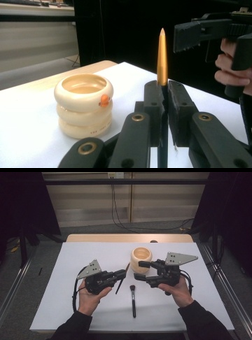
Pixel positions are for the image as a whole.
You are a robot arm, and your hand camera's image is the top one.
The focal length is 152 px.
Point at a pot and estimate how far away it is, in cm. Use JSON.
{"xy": [84, 105], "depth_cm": 24.4}
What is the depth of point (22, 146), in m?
0.25
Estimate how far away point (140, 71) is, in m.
0.60
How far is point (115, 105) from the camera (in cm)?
39.1
